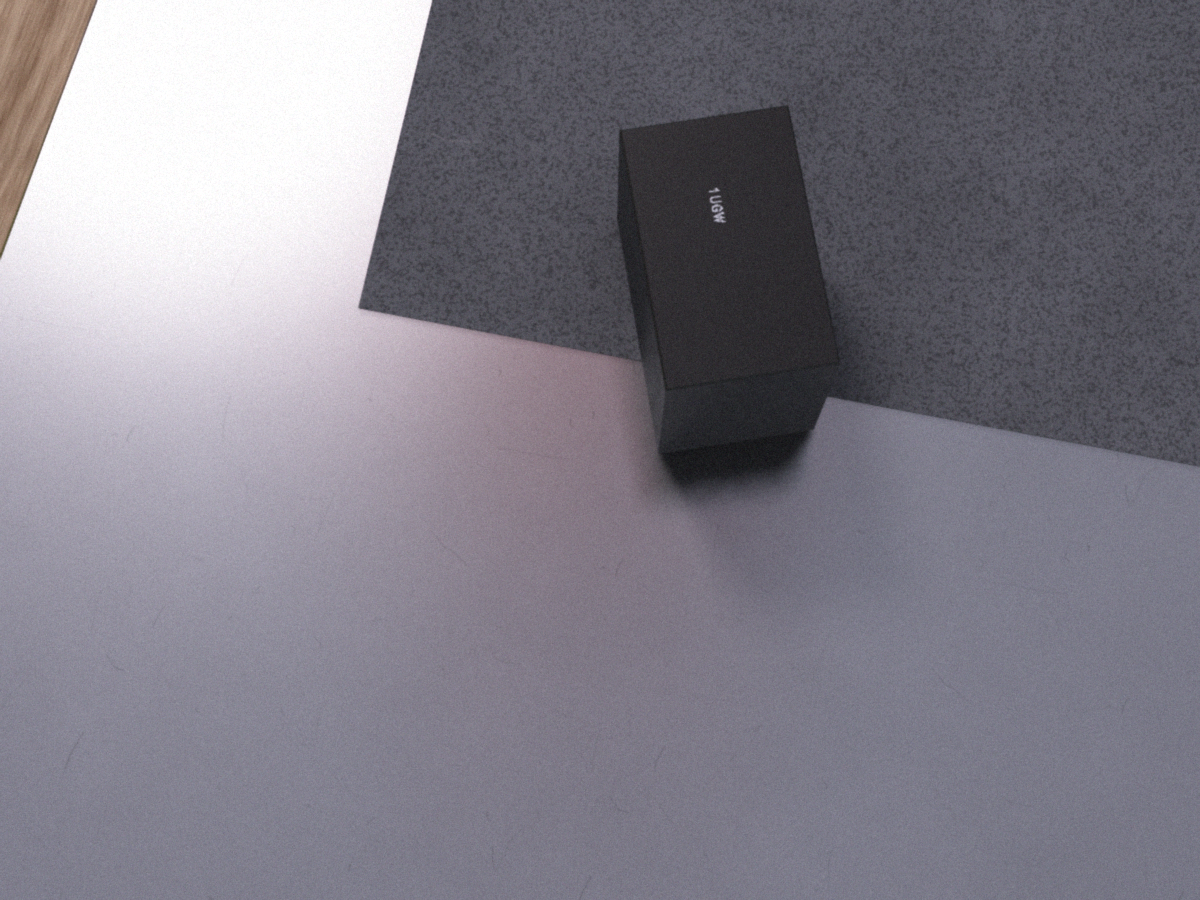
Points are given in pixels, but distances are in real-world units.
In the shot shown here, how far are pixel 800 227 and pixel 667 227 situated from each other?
0.151ft

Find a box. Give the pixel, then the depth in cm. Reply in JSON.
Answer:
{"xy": [724, 279], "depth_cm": 67.1}

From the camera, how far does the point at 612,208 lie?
771 millimetres

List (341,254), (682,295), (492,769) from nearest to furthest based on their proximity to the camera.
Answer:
(682,295) < (492,769) < (341,254)

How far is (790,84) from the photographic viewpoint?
2.572 feet

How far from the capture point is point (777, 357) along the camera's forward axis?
2.179 feet

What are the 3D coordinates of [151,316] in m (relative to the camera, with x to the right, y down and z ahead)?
(-0.175, -0.052, 0.760)

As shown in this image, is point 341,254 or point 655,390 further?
point 341,254

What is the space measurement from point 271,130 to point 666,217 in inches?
7.55

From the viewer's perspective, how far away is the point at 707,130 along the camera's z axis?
2.247 ft

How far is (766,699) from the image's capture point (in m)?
0.723

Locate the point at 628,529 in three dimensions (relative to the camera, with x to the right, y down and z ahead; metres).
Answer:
(0.011, 0.030, 0.739)

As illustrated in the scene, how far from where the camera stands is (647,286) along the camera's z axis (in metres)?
0.671

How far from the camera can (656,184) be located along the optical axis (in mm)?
680

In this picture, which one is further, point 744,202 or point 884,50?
point 884,50

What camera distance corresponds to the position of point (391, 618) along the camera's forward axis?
73.1 cm

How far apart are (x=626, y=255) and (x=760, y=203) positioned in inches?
3.31

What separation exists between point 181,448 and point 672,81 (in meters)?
0.243
